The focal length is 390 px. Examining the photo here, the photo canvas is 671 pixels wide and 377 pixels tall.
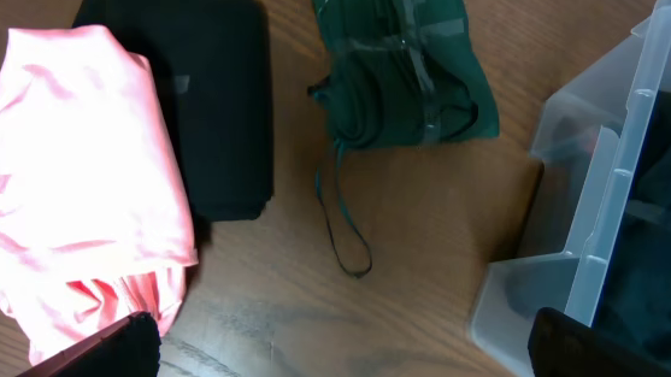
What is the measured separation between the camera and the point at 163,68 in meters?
0.27

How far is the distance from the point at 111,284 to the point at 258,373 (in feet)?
0.41

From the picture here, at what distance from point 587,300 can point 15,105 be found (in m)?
0.33

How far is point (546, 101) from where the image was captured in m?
0.36

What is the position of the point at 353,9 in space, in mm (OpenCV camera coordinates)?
(14, -135, 294)

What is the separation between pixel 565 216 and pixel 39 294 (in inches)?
13.63

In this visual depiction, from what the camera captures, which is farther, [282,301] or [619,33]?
[619,33]

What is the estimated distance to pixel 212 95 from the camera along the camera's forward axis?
28.0 cm

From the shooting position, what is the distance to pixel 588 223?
0.21m

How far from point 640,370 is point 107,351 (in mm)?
96

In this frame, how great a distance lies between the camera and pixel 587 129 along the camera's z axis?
0.27 meters

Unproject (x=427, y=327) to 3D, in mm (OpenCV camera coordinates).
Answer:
(74, 112, 315)

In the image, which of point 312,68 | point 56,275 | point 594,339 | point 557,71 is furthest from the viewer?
point 557,71

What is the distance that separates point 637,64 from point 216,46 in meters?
0.28

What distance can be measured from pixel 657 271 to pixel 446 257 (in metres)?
0.14

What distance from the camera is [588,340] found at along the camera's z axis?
0.07 meters

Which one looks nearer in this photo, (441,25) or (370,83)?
(370,83)

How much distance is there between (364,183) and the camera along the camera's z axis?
32.6 cm

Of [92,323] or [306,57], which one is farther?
[306,57]

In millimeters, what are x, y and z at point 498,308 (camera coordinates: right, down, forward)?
(121, 90, 288)

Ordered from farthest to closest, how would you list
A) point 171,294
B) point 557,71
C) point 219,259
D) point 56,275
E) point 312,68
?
point 557,71, point 312,68, point 219,259, point 171,294, point 56,275

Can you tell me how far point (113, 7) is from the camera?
0.893ft

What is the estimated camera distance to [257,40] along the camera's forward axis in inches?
11.88
